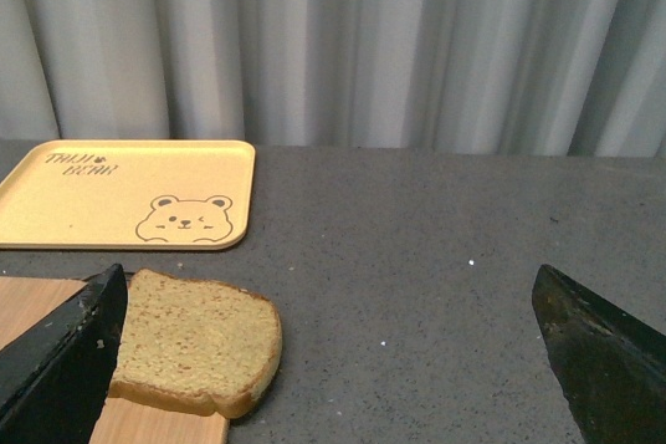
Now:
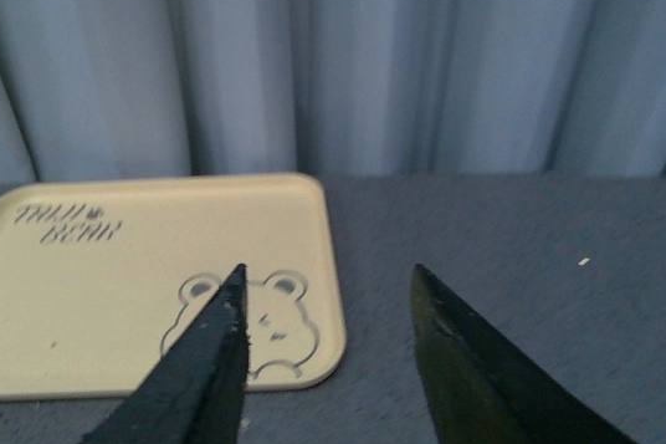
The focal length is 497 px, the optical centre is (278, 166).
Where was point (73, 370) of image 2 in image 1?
[82, 238]
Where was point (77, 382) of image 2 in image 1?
[84, 243]
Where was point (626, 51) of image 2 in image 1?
[466, 66]
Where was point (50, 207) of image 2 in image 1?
[69, 154]
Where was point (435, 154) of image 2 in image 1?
[343, 134]
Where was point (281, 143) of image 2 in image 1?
[232, 119]
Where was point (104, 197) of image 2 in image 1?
[107, 150]
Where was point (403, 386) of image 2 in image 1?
[276, 252]
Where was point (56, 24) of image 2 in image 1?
[83, 29]
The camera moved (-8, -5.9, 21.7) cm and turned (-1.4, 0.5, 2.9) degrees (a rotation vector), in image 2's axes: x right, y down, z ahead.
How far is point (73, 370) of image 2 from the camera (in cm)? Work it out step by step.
Same point in image 1: (82, 238)
Lens distortion: small
Corrected for the turn = (82, 238) rotated by (1.4, -0.5, -2.9) degrees = (81, 236)
Parallax in y = 236 - 370 = -134 px
Pixels from centre = 236 - 166 = 70 px
Depth = (focal length * move down - pixels from centre * move ahead) / parallax = (497 * (-5.9) - 70 * 21.7) / (-134) = (-2932.3 - 1519) / (-134) = -4451.3 / (-134) = 33.2 cm
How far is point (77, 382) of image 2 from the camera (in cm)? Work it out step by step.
Same point in image 1: (84, 243)
Lens distortion: small
Corrected for the turn = (84, 243) rotated by (1.4, -0.5, -2.9) degrees = (84, 241)
Parallax in y = 241 - 382 = -141 px
Pixels from centre = 241 - 166 = 75 px
Depth = (focal length * move down - pixels from centre * move ahead) / parallax = (497 * (-5.9) - 75 * 21.7) / (-141) = (-2932.3 - 1627.5) / (-141) = -4559.8 / (-141) = 32.3 cm
